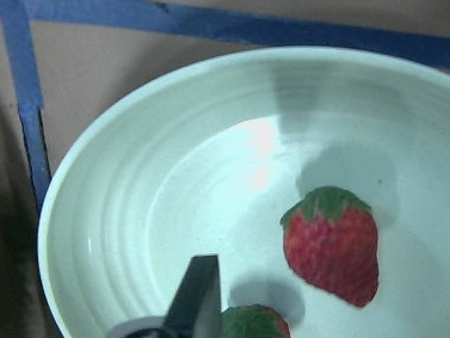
For a two-finger grasp, how wide is the strawberry at (x=330, y=227)? In centimetres, please. Just the number.

3.0

